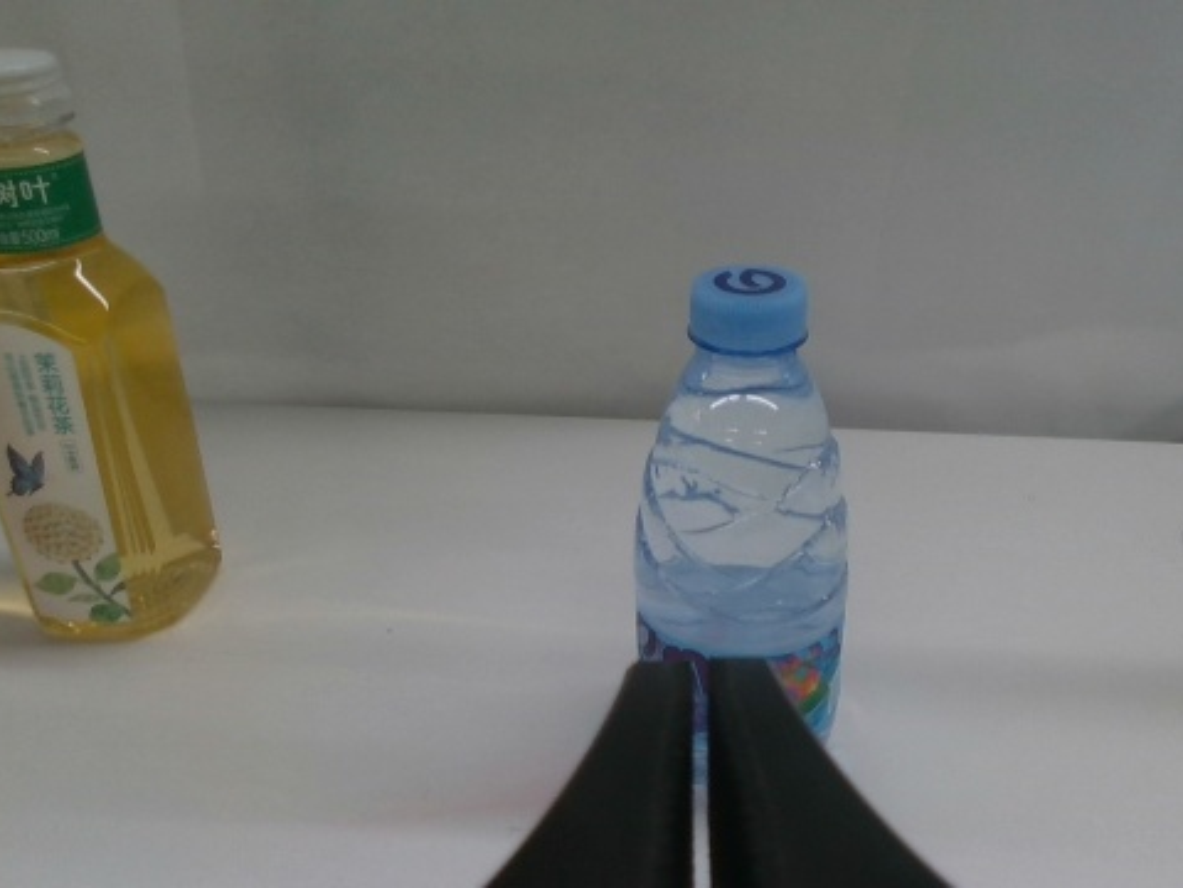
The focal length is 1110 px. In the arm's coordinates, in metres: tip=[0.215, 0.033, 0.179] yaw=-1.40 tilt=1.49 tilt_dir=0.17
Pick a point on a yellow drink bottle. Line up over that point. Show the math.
Yellow drink bottle: at (75, 371)
Spot straight below the gripper: below the picture
Offset right in the picture ~ -0.197 m
Offset up in the picture ~ 0.246 m
Picture right, in the arm's axes = (cos(yaw), sin(yaw)) = (cos(-1.40), sin(-1.40)) = (0.170, -0.985)
Picture up, in the arm's axes = (-sin(yaw), cos(yaw)) = (0.985, 0.170)
Move = offset right * picture right + offset up * picture up = -0.197 * (0.170, -0.985) + 0.246 * (0.985, 0.170) = (0.209, 0.236) m
Goal = tip + move = (0.215, 0.033) + (0.209, 0.236) = (0.424, 0.269) m
Length of the move = sqrt(0.209**2 + 0.236**2) = 0.315 m
Already lined up (within 0.02 m)? 0.315 >= 0.02, so no
